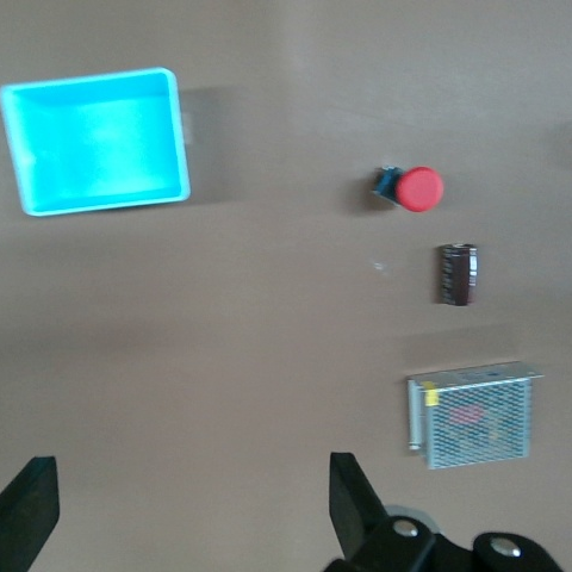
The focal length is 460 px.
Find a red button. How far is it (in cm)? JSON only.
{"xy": [421, 185], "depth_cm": 39.4}
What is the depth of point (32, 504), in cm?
13.0
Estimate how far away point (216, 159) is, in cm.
46.1
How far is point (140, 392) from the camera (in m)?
0.524
